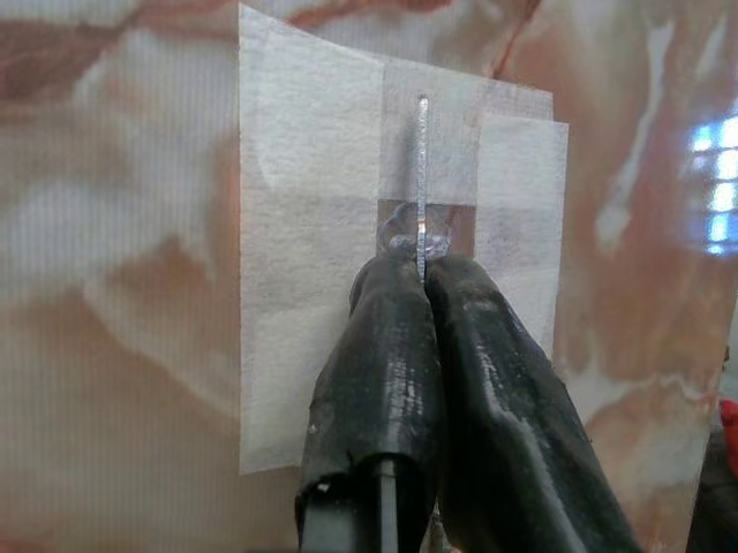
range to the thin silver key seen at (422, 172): 12.2cm
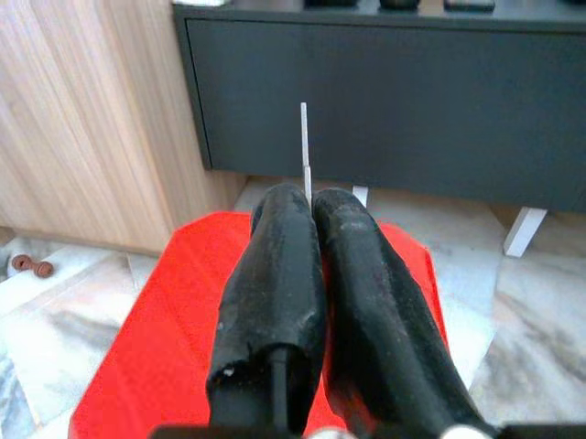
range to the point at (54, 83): 58.0cm
